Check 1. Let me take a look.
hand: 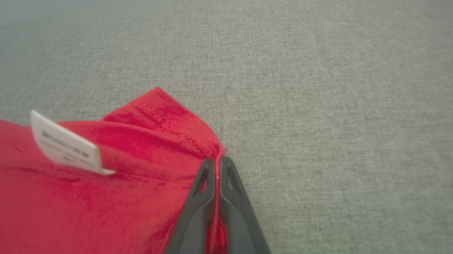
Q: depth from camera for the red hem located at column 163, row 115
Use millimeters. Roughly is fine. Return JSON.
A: {"estimate_mm": 115}
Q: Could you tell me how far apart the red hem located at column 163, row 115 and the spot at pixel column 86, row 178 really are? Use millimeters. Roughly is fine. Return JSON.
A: {"estimate_mm": 50}
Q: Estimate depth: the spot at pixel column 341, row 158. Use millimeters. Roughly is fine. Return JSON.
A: {"estimate_mm": 93}
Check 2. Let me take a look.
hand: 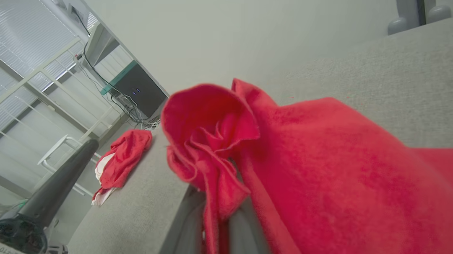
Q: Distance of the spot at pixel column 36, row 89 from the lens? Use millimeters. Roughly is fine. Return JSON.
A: {"estimate_mm": 2534}
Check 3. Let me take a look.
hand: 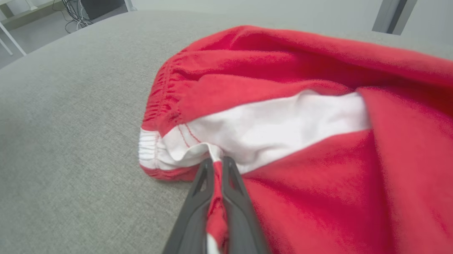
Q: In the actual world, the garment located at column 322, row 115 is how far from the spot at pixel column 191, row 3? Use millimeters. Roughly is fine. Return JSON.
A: {"estimate_mm": 865}
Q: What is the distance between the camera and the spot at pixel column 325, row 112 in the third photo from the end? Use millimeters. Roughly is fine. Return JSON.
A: {"estimate_mm": 109}
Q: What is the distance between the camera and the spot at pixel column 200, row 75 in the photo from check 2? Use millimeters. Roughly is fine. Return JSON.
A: {"estimate_mm": 939}
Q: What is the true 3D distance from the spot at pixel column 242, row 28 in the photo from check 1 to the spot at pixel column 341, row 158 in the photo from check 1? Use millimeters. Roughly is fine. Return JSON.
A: {"estimate_mm": 118}
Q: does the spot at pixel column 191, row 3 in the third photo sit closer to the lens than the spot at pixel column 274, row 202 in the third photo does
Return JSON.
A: {"estimate": false}
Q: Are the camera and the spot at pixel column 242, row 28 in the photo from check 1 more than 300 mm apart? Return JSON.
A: {"estimate": false}
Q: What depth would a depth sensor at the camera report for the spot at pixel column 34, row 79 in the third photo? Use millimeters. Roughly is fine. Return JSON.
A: {"estimate_mm": 261}
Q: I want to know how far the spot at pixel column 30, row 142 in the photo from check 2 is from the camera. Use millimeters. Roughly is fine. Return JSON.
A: {"estimate_mm": 2494}
